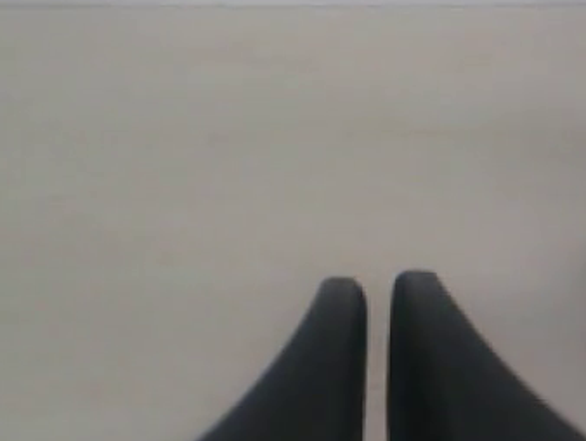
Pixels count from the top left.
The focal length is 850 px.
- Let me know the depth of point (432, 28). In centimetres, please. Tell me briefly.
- From the viewpoint of this photo, point (432, 28) is 62.9 centimetres away.
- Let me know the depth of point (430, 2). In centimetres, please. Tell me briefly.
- From the viewpoint of this photo, point (430, 2) is 65.9 centimetres away.
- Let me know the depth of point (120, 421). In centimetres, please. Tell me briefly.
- From the viewpoint of this photo, point (120, 421) is 34.6 centimetres away.
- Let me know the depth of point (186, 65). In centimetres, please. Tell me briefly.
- From the viewpoint of this photo, point (186, 65) is 59.1 centimetres away.
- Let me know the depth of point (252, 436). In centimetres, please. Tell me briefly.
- From the viewpoint of this photo, point (252, 436) is 7.7 centimetres away.
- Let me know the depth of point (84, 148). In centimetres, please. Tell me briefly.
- From the viewpoint of this photo, point (84, 148) is 50.9 centimetres away.
